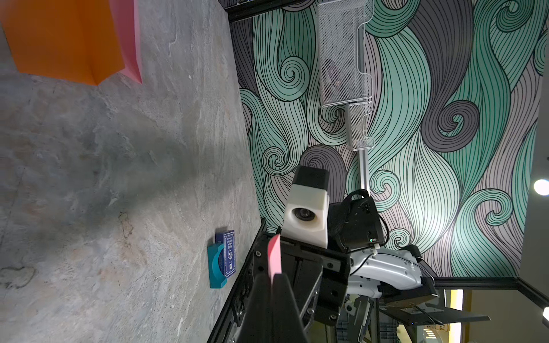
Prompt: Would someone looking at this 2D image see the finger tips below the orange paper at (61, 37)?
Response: Yes.

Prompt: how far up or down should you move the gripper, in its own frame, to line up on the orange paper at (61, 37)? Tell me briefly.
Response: It's 4.5 in up in the gripper's frame.

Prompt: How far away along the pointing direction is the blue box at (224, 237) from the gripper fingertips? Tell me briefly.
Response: 10.0 in more.

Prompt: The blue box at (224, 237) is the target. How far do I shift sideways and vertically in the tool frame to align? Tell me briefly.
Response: Move the gripper 4.0 in left and 8.5 in down.

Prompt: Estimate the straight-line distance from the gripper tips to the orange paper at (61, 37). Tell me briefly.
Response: Distance is 10.9 in.

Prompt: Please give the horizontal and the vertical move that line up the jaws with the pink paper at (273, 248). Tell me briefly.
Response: I'd say 0.0 in right and 0.2 in up.

